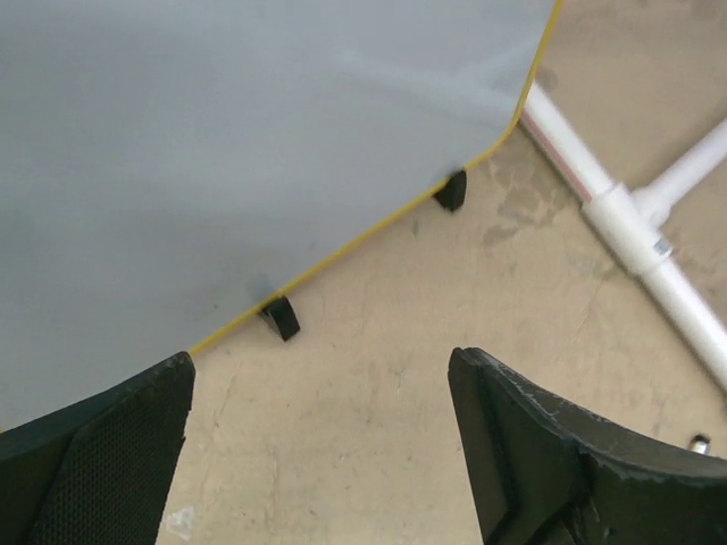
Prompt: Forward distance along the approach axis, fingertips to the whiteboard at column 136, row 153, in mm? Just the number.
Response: 61

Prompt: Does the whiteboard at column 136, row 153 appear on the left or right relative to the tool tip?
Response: left

